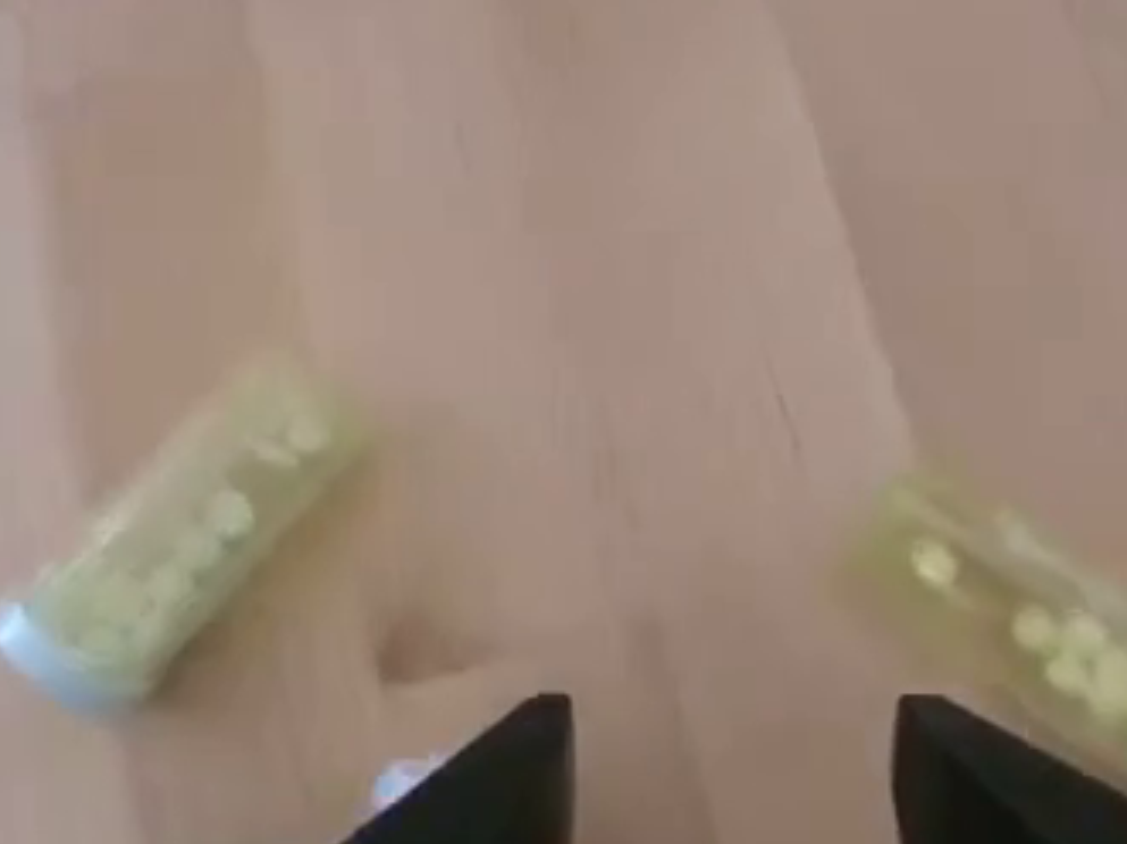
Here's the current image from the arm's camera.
[request] From the camera's own point of view, is the white cap @ (90, 689) toward its right or left?
Options: left | right
[reply] left
[request] If this photo were printed as a transparency, would the yellow vial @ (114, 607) appear on the right or left when viewed face-down?
Options: left | right
[reply] right
